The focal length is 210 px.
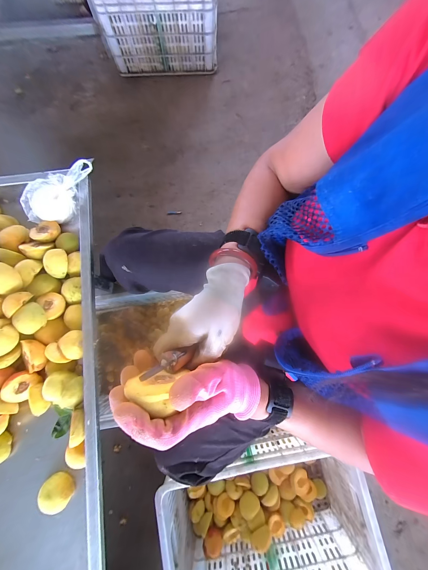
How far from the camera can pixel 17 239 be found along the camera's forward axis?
19.19 inches

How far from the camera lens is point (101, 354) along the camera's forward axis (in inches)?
33.44

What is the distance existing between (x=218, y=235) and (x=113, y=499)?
42.38 inches

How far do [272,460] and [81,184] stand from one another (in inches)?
33.30

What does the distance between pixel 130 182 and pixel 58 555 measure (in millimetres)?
1247

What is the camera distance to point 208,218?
0.966m

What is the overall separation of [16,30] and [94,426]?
2.050 meters

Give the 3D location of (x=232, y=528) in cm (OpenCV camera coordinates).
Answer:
(6.3, 81.3, 70.2)

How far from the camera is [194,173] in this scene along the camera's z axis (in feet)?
3.182

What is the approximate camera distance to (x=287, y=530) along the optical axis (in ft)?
2.269

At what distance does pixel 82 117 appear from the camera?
3.962 feet

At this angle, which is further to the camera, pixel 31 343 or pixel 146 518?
pixel 146 518

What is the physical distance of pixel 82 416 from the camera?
0.412 meters

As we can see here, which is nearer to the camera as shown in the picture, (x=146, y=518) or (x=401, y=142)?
(x=401, y=142)

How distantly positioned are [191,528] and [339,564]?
435mm

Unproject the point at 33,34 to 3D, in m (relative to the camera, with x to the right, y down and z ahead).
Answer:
(-1.040, -1.446, 1.212)

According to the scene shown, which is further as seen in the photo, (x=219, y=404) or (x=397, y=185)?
(x=219, y=404)

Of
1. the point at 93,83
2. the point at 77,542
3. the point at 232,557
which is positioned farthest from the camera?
the point at 93,83

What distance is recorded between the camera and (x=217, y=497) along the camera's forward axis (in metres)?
0.725

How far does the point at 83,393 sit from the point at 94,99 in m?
1.530

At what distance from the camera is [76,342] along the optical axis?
435 millimetres

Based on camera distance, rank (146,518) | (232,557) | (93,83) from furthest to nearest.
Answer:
(93,83) > (146,518) > (232,557)

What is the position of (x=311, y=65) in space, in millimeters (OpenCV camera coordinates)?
(519, -1174, 1122)
